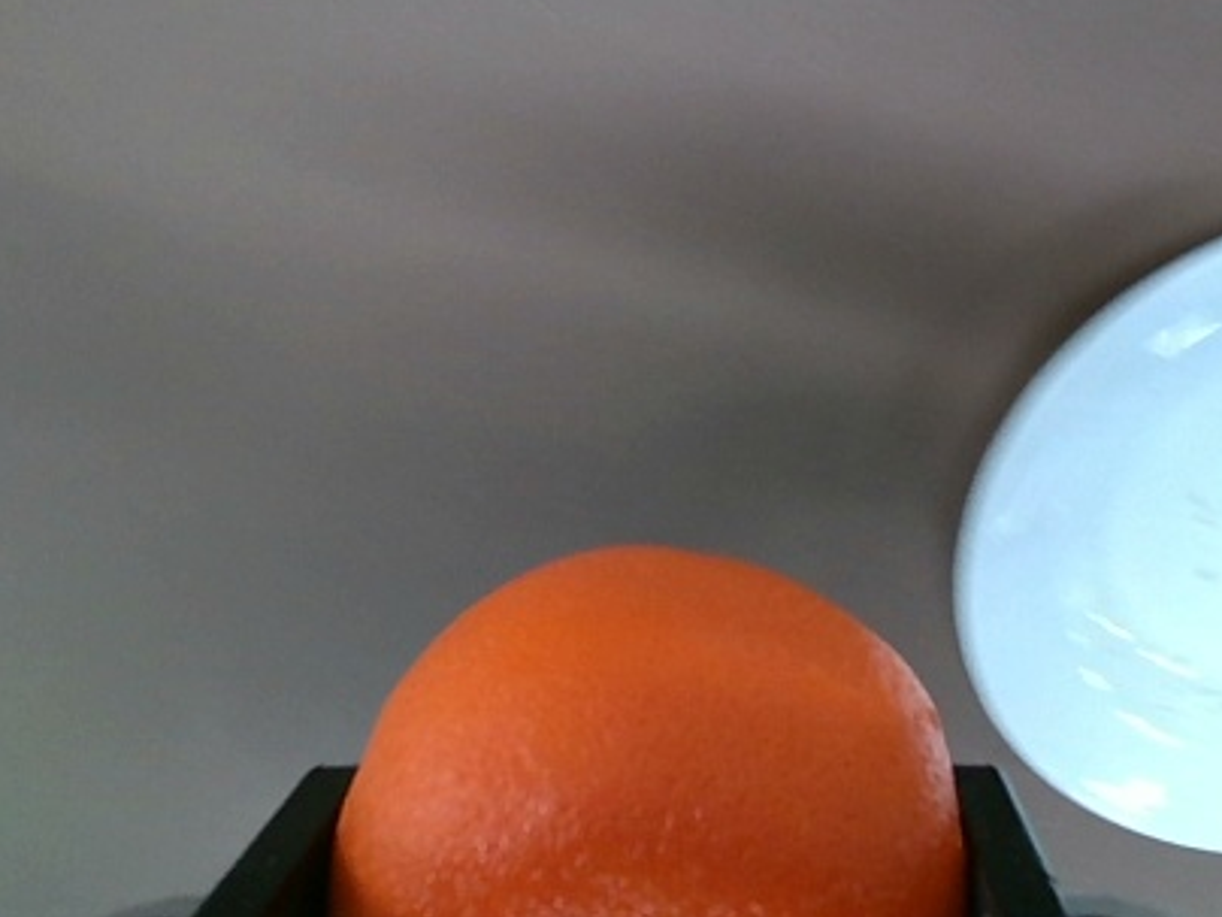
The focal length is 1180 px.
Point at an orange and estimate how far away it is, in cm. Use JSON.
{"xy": [648, 833], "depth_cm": 12.0}
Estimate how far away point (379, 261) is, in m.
0.342
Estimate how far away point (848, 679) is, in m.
0.139
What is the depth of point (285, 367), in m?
0.356
